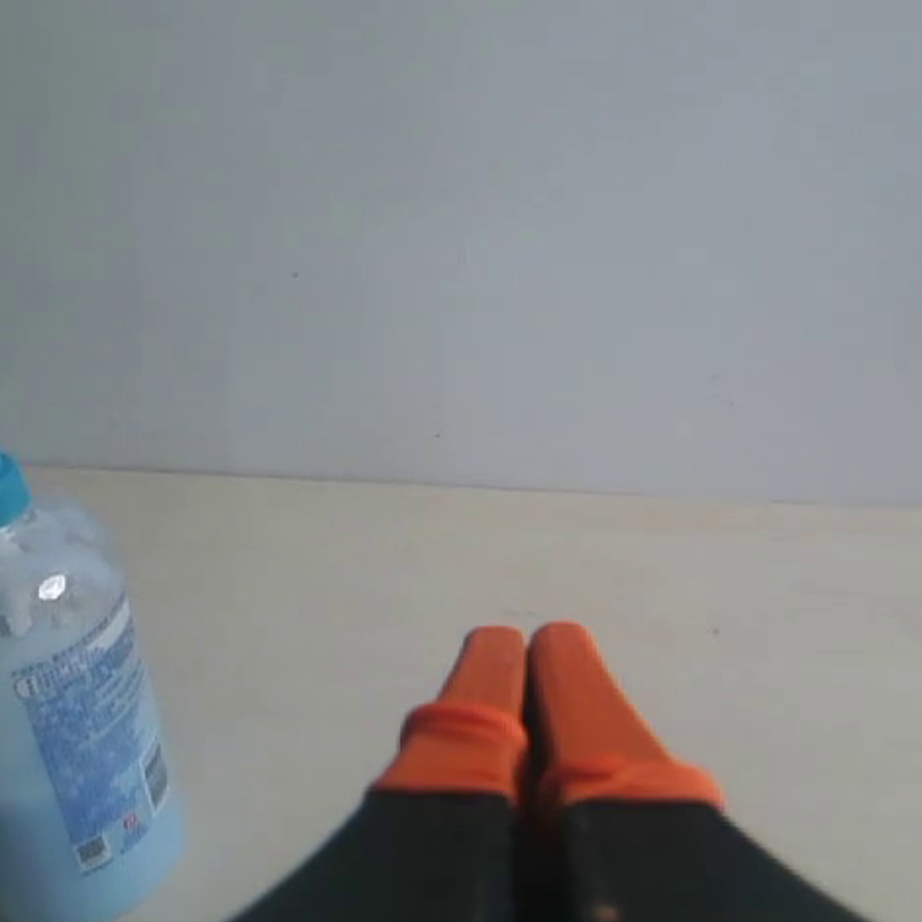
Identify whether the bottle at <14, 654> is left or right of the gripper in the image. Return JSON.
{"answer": "left"}
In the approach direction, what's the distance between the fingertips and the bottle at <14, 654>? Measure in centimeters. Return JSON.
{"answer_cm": 20.0}
